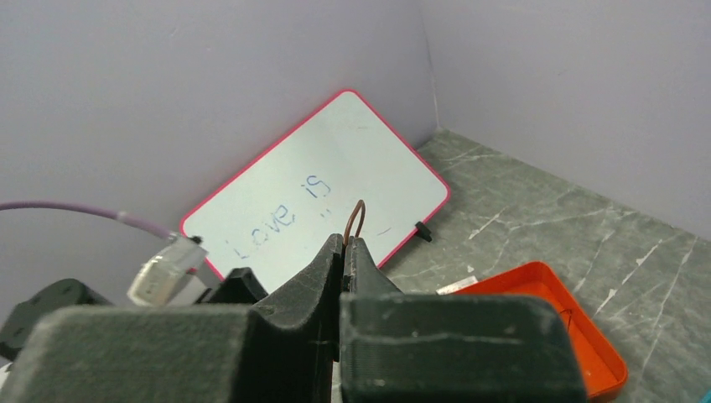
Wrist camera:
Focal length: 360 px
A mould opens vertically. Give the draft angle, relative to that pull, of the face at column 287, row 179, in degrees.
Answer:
About 50°
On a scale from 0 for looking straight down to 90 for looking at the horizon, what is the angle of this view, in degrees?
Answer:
About 48°
